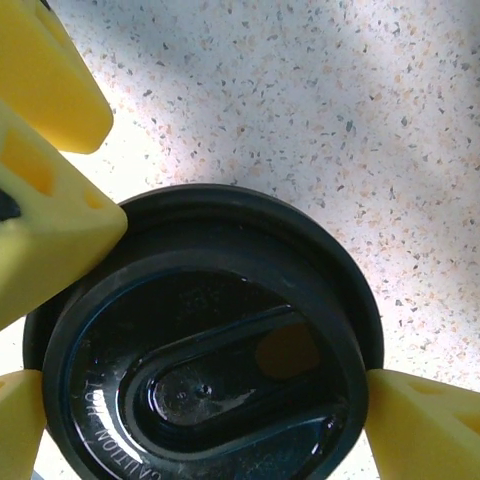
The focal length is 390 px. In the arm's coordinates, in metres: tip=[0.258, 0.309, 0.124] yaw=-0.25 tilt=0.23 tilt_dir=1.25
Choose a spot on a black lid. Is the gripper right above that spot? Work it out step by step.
Black lid: at (206, 354)
Spot straight below the gripper: (203, 389)
Gap right in the image: about 0.001 m
Gap up in the image: about 0.014 m
Image right, in the arm's axes = (cos(yaw), sin(yaw)) = (cos(-0.25), sin(-0.25)) = (0.969, -0.247)
Image up, in the arm's axes = (-sin(yaw), cos(yaw)) = (0.247, 0.969)
Move = gap right * image right + gap up * image up = 0.001 * (0.969, -0.247) + 0.014 * (0.247, 0.969) = (0.004, 0.013) m
Target = tip + move = (0.258, 0.309) + (0.004, 0.013) = (0.262, 0.322) m
Length of the move = sqrt(0.004^2 + 0.013^2) = 0.014 m
Lined up (within 0.02 m)? 0.014 < 0.02, so yes
